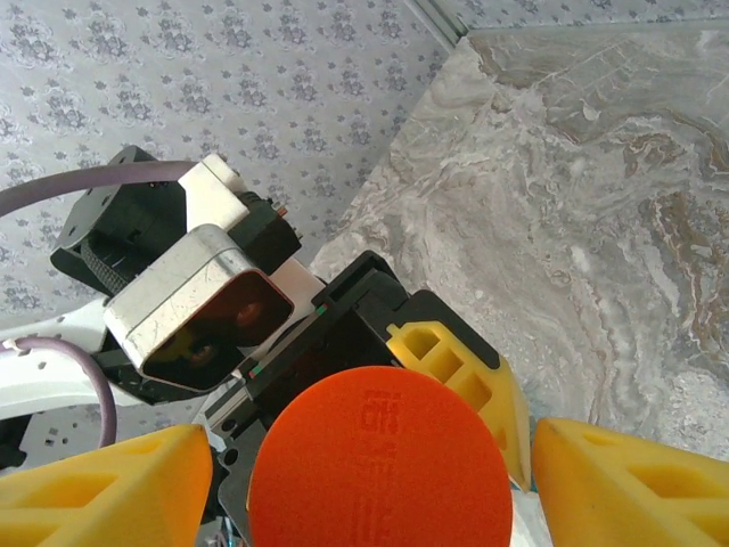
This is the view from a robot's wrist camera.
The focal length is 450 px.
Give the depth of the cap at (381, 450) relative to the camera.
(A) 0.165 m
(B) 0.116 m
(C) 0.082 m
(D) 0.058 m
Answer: C
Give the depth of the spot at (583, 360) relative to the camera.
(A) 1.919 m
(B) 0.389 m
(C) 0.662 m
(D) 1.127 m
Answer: B
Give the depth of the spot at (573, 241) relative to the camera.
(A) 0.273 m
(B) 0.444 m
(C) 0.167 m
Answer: B
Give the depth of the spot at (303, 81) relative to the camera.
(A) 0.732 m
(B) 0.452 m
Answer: A
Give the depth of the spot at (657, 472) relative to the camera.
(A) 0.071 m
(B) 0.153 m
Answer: A
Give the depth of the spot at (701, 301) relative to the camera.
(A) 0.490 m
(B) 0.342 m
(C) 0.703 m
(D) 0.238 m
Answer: B
